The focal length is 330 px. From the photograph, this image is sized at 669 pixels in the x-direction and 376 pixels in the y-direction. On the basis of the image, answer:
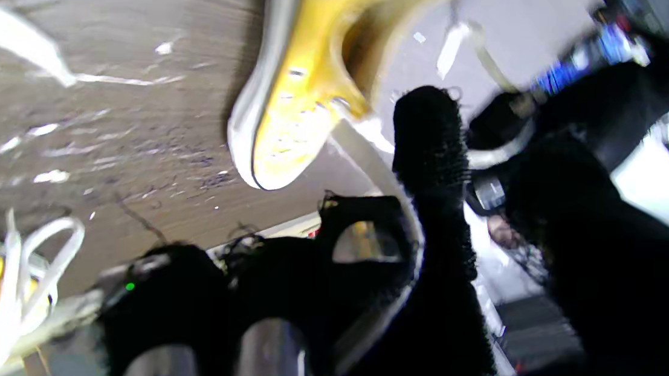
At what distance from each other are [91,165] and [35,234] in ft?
0.230

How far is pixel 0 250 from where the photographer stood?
0.187m

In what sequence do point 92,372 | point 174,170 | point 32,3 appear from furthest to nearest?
1. point 92,372
2. point 174,170
3. point 32,3

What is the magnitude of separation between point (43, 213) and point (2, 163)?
0.066 metres

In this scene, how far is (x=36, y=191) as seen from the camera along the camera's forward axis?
19.7 centimetres

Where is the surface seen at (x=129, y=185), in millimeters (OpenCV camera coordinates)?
(-158, -2, 248)

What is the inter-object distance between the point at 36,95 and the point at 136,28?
0.184ft

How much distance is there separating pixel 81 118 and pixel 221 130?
0.098 metres

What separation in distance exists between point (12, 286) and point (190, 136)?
0.142 m

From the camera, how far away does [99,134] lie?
18.7 cm

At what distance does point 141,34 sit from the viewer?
0.492 ft

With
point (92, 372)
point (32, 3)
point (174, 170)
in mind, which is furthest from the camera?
point (92, 372)

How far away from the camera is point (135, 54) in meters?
0.157

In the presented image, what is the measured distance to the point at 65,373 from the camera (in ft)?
1.233

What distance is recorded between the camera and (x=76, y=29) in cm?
13.1

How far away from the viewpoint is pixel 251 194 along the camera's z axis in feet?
1.359

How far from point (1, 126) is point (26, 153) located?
0.084 feet

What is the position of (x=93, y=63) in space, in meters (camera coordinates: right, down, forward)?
(-0.111, -0.057, 0.148)

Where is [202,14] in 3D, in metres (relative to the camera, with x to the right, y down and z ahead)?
(-0.065, -0.085, 0.160)

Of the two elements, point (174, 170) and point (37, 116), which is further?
point (174, 170)

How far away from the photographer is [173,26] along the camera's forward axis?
0.514 ft

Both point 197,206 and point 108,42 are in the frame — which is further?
point 197,206

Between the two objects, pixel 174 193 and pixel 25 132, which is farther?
pixel 174 193
